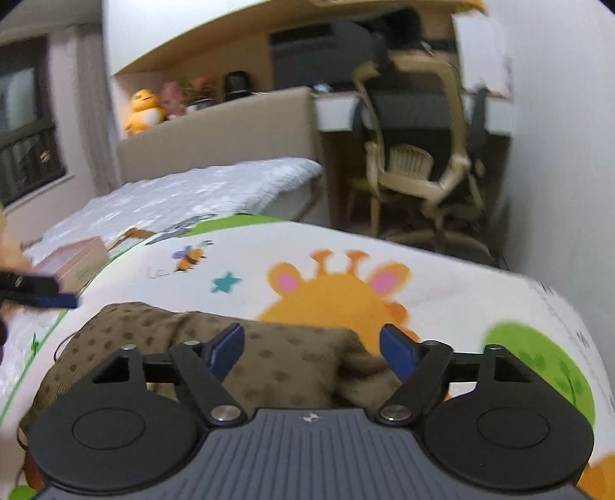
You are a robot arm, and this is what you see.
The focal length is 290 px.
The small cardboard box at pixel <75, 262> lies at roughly 0.432 m from the camera.
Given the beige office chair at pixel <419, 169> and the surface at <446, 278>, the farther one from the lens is the beige office chair at pixel <419, 169>.
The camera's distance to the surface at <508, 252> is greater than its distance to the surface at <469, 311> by 0.814 m.
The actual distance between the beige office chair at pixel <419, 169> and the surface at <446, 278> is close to 0.734 m.
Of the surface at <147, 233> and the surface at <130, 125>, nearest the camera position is the surface at <147, 233>.
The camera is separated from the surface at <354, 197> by 1.537 m.
